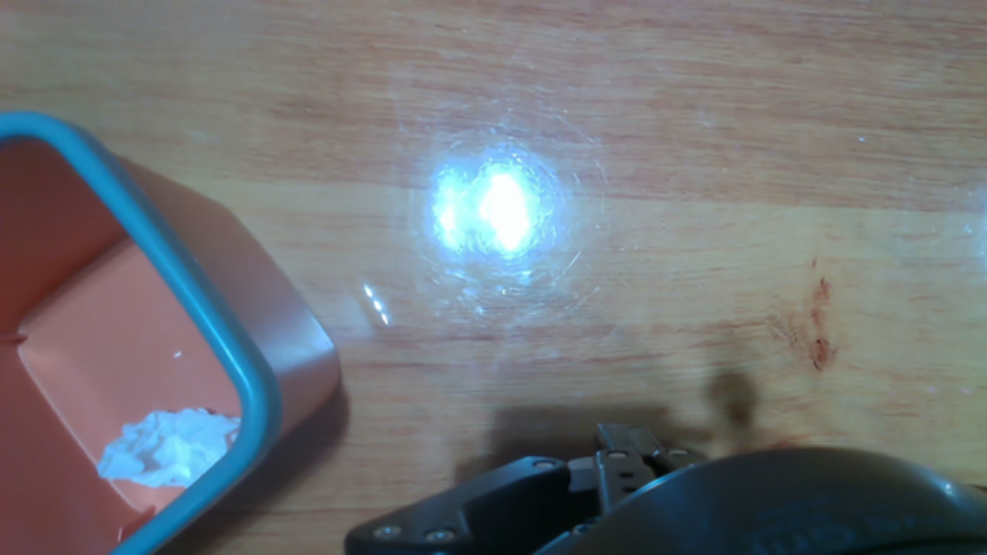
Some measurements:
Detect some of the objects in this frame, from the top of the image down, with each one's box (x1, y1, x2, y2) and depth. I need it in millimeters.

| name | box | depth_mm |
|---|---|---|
| orange plastic bin | [0, 114, 339, 555] | 390 |
| crumpled white paper | [97, 409, 241, 487] | 370 |

